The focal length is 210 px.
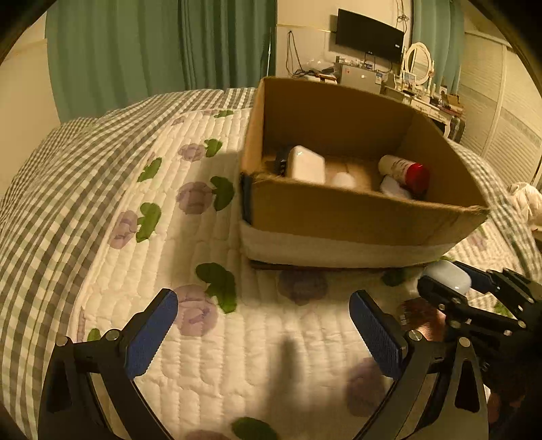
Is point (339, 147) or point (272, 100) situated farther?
point (339, 147)

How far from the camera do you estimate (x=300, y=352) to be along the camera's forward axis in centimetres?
13.4

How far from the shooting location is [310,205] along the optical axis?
104 millimetres

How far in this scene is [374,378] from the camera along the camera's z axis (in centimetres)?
11.5

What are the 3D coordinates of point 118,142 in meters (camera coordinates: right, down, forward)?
(-0.224, -0.137, 0.243)

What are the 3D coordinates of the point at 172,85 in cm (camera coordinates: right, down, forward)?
(-81.9, -133.0, 141.6)

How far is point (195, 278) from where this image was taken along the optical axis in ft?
0.518

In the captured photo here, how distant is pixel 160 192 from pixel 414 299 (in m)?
0.294

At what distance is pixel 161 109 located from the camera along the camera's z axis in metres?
0.355

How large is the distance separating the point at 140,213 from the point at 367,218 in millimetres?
206

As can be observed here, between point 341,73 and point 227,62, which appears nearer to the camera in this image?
point 341,73

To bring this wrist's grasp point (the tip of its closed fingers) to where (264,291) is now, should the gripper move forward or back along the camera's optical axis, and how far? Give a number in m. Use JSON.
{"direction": "forward", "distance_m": 0.035}

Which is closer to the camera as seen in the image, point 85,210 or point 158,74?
point 85,210

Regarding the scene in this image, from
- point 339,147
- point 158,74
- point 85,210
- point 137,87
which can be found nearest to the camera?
point 85,210

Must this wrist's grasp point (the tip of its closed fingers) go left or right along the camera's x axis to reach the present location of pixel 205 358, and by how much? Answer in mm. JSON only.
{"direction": "left", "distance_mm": 39}

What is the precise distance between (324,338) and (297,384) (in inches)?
1.67

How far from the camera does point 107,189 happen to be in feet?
0.621

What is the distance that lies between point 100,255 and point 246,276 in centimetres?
14.3

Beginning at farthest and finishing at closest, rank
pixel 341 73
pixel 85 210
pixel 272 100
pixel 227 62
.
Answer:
pixel 227 62 > pixel 341 73 > pixel 272 100 > pixel 85 210

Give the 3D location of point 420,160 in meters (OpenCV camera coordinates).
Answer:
(0.205, -0.093, 0.204)

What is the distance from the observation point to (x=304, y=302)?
0.163 meters

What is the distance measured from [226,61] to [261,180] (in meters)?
2.217

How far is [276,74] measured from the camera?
1.620 metres

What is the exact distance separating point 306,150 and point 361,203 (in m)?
0.136

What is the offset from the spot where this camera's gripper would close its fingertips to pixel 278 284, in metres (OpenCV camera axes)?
(0.013, 0.010, 0.041)

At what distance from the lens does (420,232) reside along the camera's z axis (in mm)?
114

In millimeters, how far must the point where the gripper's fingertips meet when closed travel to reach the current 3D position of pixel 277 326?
42
